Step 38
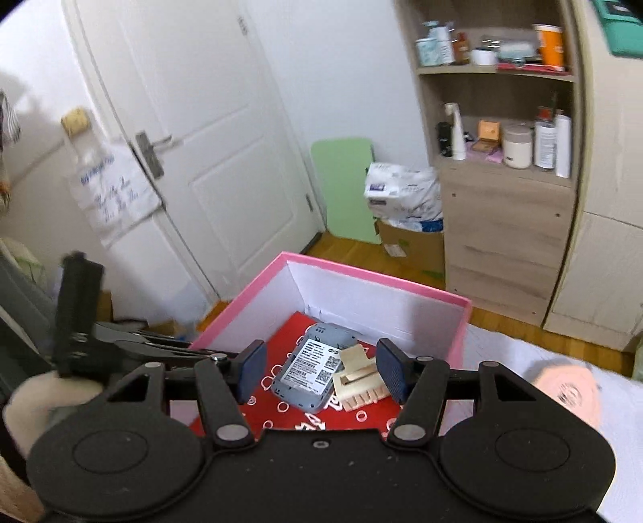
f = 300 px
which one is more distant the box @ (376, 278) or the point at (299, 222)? Between the box @ (376, 278) and the point at (299, 222), the object deeper in the scene is the point at (299, 222).
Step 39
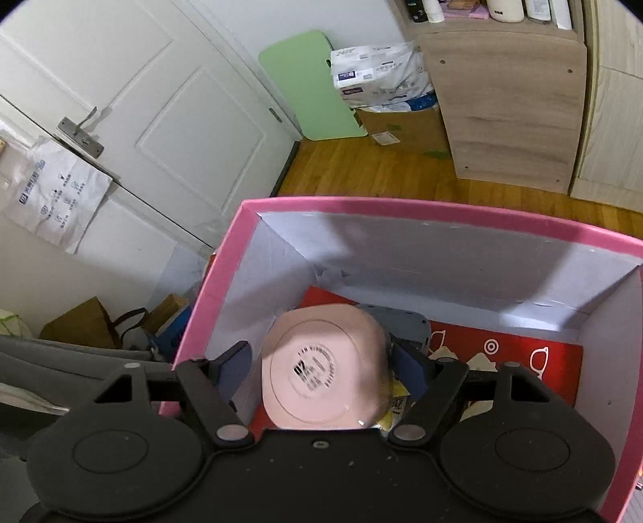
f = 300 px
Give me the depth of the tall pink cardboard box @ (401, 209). The range from the camera to the tall pink cardboard box @ (401, 209) is 11.7cm.
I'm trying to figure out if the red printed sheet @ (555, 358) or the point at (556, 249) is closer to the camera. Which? Between the red printed sheet @ (555, 358) and the point at (556, 249), the lens is nearest to the point at (556, 249).
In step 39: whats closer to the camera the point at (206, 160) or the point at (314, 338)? For the point at (206, 160) versus the point at (314, 338), closer to the camera is the point at (314, 338).
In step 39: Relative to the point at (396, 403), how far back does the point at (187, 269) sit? Relative to the point at (396, 403), the point at (187, 269) is further back by 97.0cm.
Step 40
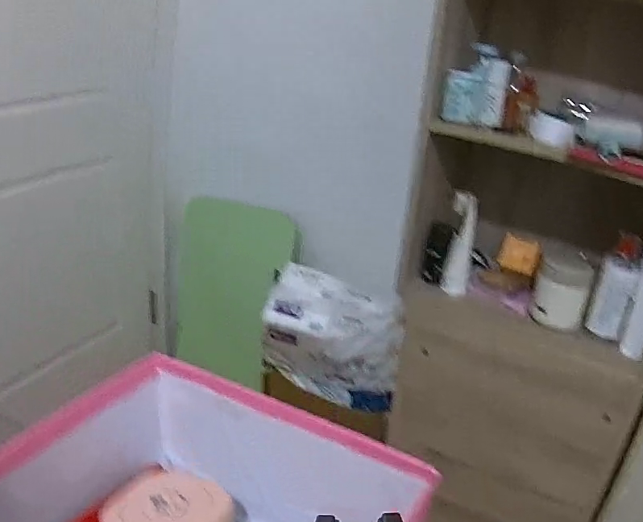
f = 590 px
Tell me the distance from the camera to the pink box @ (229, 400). The scene depth at the pink box @ (229, 400) is 36.6cm.
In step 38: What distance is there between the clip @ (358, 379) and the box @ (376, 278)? The direct distance between the clip @ (358, 379) and the box @ (376, 278) works out to 9.4cm.
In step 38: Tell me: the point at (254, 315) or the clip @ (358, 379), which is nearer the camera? Of the point at (254, 315) and the clip @ (358, 379), the one in front from the camera's view is the clip @ (358, 379).
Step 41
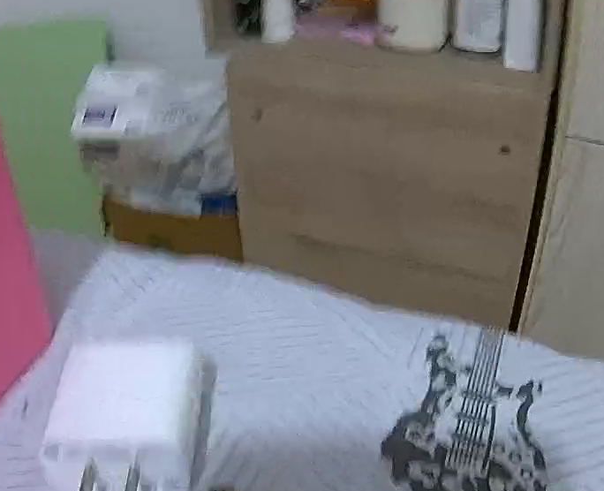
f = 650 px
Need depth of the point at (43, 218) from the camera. The point at (43, 218) lies at roughly 158.8cm from the camera.
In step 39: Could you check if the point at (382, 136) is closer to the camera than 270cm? Yes
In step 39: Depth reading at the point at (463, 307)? Looking through the camera, the point at (463, 307) is about 17.1cm away.
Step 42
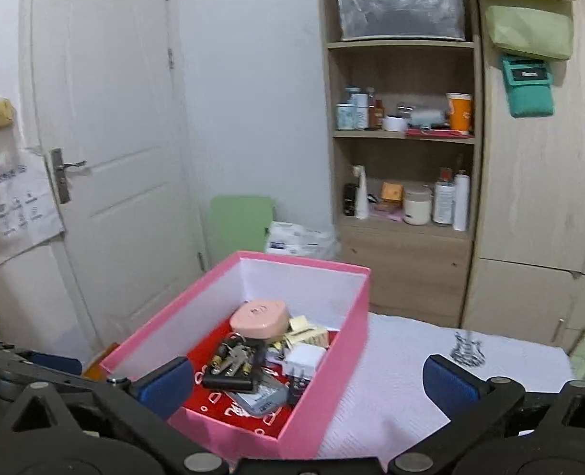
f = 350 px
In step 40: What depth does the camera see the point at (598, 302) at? The estimated depth of the point at (598, 302) from the camera is 97.1cm.
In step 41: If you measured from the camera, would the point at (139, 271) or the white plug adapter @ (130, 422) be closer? Between the point at (139, 271) and the white plug adapter @ (130, 422), the one more in the foreground is the white plug adapter @ (130, 422).
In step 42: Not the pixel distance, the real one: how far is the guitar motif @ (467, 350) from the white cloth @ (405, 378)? The real-world distance between the guitar motif @ (467, 350) and the white cloth @ (405, 378) is approximately 11.4cm.
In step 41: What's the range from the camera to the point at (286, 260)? Seen from the camera, the point at (286, 260) lies at a depth of 107.8cm.
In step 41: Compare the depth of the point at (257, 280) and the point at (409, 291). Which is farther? Seen from the camera, of the point at (257, 280) and the point at (409, 291) the further one is the point at (409, 291).
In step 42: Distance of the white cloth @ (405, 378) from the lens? From the lens, the white cloth @ (405, 378) is about 40.7cm away.
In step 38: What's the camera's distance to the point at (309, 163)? In camera coordinates, the point at (309, 163) has a depth of 158.5cm.
